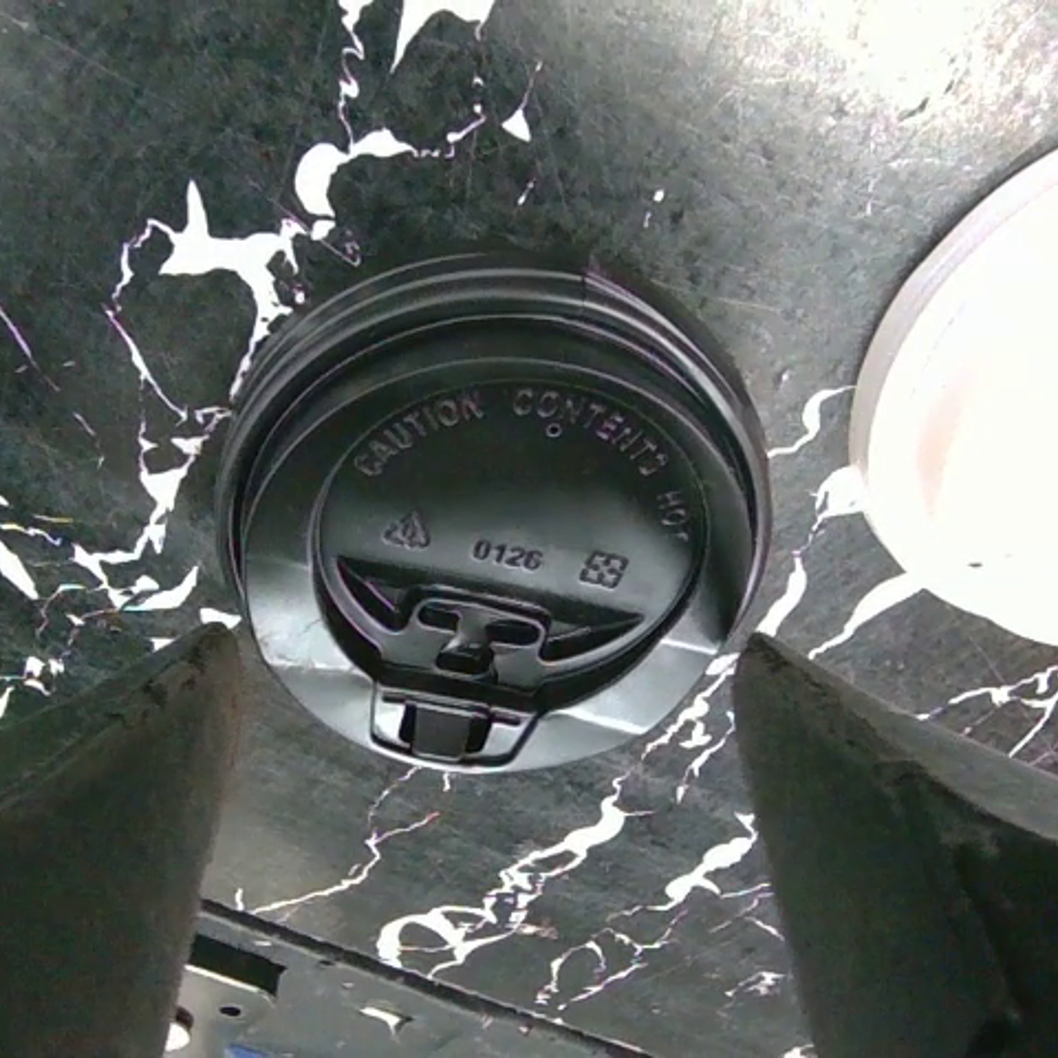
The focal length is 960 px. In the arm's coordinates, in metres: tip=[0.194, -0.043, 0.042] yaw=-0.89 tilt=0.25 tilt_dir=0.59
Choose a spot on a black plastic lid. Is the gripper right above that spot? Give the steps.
Black plastic lid: pixel (492, 508)
Where the gripper would land: (482, 618)
Gap right in the image ≈ 0.001 m
Gap up in the image ≈ 0.021 m
Image right, in the arm's axes = (cos(yaw), sin(yaw)) = (cos(-0.89), sin(-0.89)) = (0.629, -0.777)
Image up, in the arm's axes = (-sin(yaw), cos(yaw)) = (0.777, 0.629)
Move = gap right × image right + gap up × image up = 0.001 × (0.629, -0.777) + 0.021 × (0.777, 0.629) = (0.017, 0.012) m
Target = tip + move = (0.194, -0.043) + (0.017, 0.012) = (0.211, -0.031) m
Length of the move = √(0.017² + 0.012²) = 0.021 m
Lined up (within 0.02 m)? 0.021 ≥ 0.02, so no
